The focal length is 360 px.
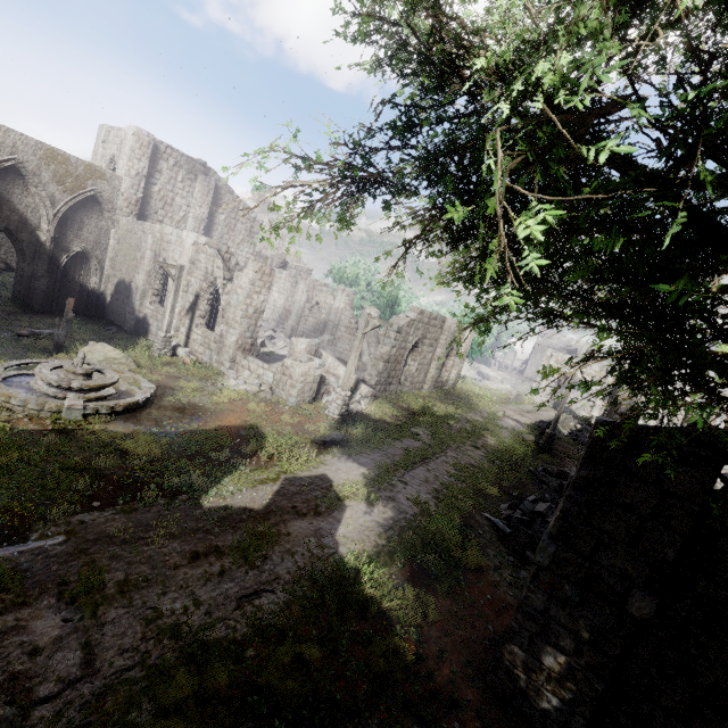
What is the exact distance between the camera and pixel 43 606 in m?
5.02

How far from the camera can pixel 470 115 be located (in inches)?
124

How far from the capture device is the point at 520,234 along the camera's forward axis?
1.48 metres

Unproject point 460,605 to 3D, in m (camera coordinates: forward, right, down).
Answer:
(7.33, 1.94, 4.87)

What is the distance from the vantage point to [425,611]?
679cm

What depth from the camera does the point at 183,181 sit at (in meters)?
28.2

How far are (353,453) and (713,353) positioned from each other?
11.1 m

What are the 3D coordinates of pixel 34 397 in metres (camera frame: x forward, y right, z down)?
(9.50, -8.59, 0.88)

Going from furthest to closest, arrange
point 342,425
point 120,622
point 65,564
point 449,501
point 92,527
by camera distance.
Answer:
point 342,425 → point 449,501 → point 92,527 → point 65,564 → point 120,622

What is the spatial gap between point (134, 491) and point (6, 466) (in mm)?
2515

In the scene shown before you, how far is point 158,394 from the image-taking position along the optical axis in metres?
13.1

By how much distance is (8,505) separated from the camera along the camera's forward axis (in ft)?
21.5

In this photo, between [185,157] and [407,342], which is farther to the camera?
[185,157]

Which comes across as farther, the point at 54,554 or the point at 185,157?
the point at 185,157

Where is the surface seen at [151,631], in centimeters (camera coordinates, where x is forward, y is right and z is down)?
(509, -296, 374)

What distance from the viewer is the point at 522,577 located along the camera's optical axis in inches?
350

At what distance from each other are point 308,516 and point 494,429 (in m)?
16.3

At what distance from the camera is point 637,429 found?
4938 millimetres

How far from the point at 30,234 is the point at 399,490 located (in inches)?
1046

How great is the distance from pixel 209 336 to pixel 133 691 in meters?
17.3

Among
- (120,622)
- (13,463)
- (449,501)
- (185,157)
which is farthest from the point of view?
(185,157)

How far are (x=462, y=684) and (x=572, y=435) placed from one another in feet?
83.3
